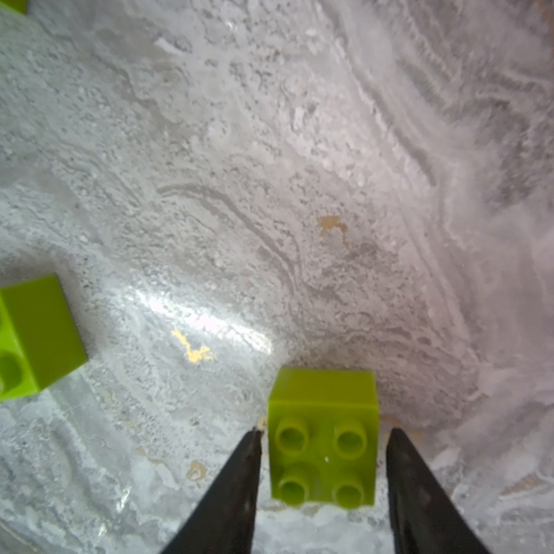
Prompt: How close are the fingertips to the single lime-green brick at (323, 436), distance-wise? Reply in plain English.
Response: The separation between the fingertips and the single lime-green brick at (323, 436) measures 11 mm.

